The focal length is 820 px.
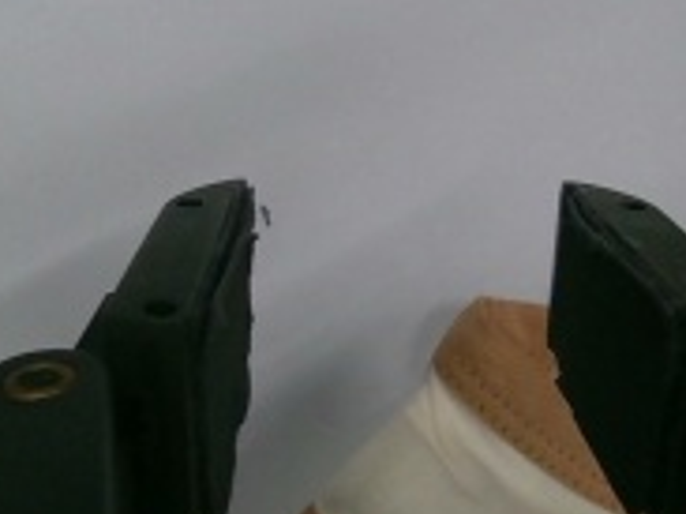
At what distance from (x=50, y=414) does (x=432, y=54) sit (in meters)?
0.117

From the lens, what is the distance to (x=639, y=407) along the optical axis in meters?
0.082

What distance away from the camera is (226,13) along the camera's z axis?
0.517ft

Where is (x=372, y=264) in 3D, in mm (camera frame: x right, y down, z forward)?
(5, 1, 142)

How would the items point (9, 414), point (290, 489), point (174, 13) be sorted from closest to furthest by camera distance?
point (9, 414), point (290, 489), point (174, 13)

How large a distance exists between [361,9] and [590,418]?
0.101 metres

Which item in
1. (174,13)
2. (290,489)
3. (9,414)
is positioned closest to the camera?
(9,414)

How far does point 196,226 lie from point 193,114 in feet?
0.203

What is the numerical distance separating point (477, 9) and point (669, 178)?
2.05 inches

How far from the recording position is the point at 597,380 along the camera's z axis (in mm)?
93

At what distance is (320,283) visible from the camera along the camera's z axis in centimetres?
13.9

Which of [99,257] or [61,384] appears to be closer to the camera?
[61,384]

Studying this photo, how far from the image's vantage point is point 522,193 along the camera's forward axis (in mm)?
154

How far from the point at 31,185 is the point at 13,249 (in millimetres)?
12

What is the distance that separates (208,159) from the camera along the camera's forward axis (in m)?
0.145

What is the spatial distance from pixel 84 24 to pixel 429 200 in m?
0.072

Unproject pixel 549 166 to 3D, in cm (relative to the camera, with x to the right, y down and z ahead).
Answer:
(4.0, -1.7, 15.7)

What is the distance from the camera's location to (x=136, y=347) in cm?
7.4

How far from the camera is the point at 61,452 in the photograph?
0.208ft

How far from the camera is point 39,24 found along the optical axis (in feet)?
0.489

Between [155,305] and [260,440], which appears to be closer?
[155,305]

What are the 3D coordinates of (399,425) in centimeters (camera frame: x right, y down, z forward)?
(0.9, 2.7, 13.2)

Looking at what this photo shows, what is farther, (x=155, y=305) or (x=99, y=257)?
(x=99, y=257)
